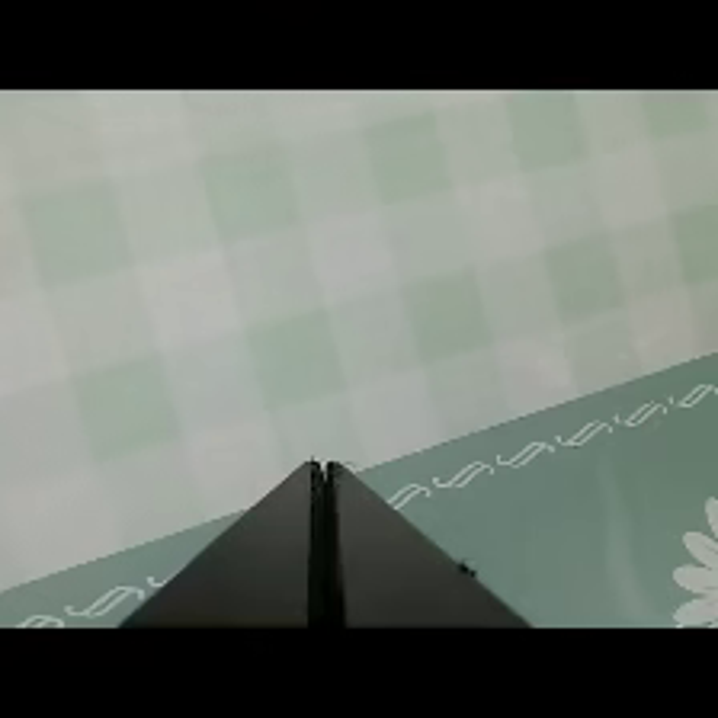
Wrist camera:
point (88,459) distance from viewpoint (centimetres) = 33.0
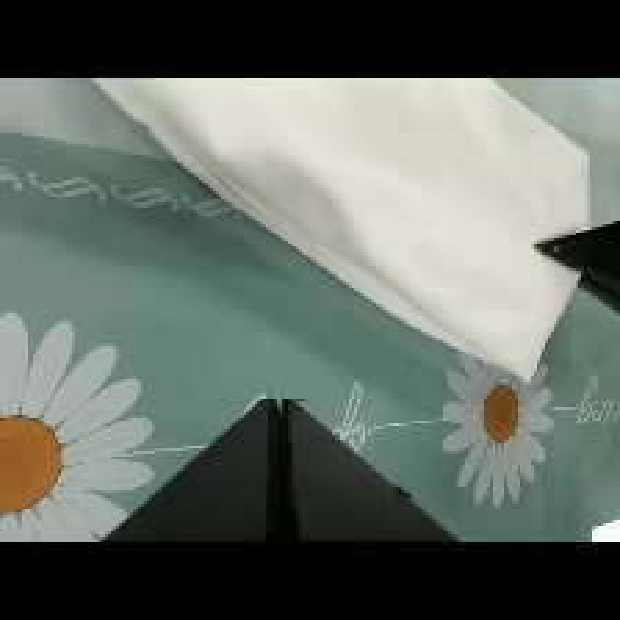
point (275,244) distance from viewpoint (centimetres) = 34.1
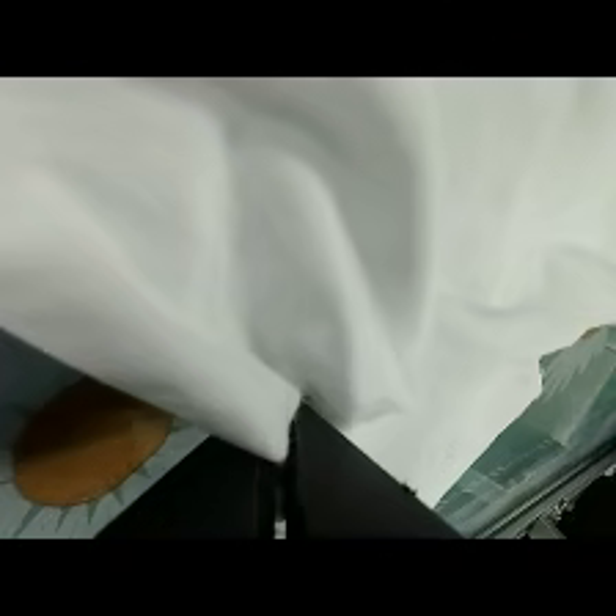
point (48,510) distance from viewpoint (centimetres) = 13.6
